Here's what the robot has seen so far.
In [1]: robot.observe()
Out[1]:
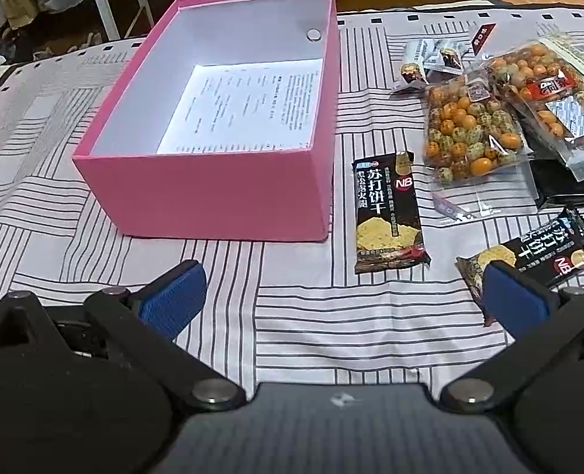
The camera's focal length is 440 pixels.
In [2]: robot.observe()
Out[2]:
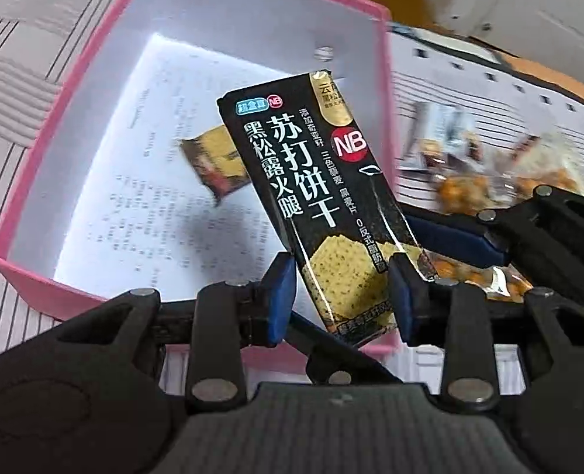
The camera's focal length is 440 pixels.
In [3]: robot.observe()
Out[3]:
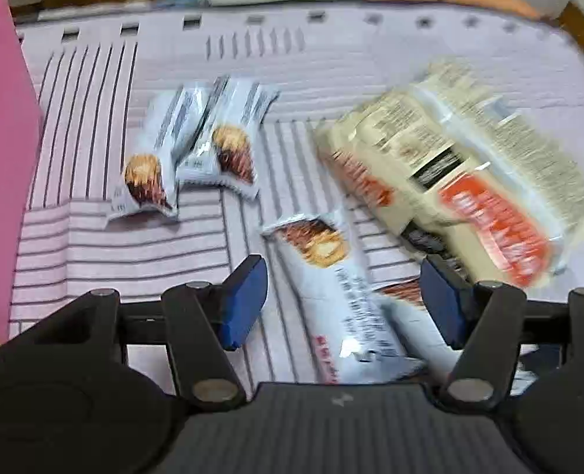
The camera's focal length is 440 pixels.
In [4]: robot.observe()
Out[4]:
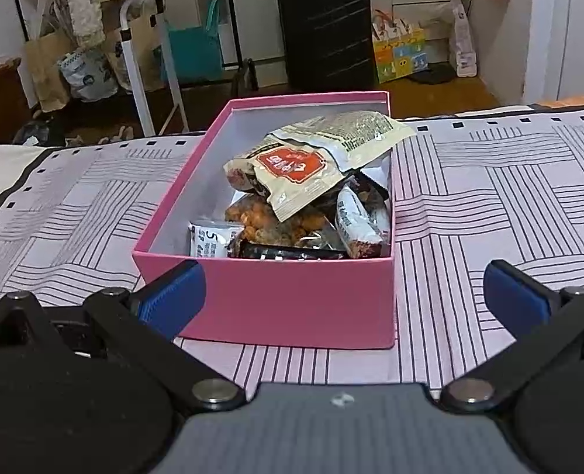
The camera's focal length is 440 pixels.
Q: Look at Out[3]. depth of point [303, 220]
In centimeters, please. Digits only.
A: 23.5
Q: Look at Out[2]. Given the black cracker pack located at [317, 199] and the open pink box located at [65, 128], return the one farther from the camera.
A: open pink box
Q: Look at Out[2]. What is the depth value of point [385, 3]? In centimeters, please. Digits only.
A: 129.1
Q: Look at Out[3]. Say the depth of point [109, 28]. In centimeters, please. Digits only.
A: 32.2
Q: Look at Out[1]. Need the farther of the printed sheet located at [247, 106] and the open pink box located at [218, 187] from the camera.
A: printed sheet
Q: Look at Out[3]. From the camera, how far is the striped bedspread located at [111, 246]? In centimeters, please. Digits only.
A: 23.0
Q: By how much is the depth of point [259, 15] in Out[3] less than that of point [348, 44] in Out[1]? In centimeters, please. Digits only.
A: 20.2
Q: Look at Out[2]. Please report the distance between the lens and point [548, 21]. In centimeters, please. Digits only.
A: 124.2
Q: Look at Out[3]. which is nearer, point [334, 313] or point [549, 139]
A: point [334, 313]
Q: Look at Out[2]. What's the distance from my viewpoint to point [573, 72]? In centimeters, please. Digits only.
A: 145.9
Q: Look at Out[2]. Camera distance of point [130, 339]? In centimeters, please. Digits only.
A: 8.1
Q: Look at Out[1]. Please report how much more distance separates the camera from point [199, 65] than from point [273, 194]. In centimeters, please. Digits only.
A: 23.3
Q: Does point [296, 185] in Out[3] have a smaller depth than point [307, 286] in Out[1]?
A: Yes
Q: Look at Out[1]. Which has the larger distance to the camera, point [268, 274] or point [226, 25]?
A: point [226, 25]
